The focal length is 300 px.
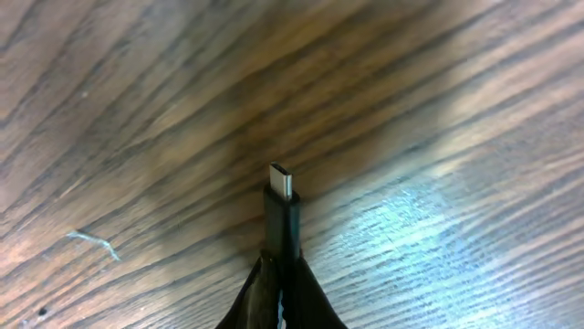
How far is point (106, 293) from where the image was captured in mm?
107

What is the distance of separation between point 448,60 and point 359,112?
23 mm

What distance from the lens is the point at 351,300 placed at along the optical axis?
10.2cm

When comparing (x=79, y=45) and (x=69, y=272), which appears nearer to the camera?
(x=79, y=45)

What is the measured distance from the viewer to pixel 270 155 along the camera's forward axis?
0.081m

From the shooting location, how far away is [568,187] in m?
0.081

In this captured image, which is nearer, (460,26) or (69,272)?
(460,26)

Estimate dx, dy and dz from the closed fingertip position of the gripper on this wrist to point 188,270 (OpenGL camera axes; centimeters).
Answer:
(-3.4, -0.1, -0.5)

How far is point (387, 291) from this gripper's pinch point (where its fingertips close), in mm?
35

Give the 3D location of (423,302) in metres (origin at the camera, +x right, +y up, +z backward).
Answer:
(0.046, -0.048, -0.101)

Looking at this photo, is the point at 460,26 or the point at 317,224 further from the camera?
the point at 317,224

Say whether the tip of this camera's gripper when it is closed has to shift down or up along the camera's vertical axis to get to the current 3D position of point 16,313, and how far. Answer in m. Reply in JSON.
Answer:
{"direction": "down", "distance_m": 0.023}

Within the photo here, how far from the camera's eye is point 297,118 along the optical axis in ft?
0.252

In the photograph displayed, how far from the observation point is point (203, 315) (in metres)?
0.109

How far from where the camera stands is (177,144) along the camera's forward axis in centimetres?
8.2

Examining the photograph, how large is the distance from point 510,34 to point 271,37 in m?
0.055

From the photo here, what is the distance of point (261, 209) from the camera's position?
8.9cm

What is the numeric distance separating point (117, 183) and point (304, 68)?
0.210 feet

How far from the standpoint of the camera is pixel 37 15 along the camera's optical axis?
0.070 meters

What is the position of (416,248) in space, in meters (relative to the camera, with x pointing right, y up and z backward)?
(0.040, -0.026, -0.092)

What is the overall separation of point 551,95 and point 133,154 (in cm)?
11.0

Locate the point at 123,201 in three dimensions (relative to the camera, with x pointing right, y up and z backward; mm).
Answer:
(-51, -12, -90)

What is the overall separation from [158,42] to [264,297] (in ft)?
0.213

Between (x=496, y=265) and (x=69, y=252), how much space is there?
5.55 inches

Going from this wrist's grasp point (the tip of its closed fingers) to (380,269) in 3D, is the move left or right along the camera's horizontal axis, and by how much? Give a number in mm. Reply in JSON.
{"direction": "right", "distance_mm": 30}
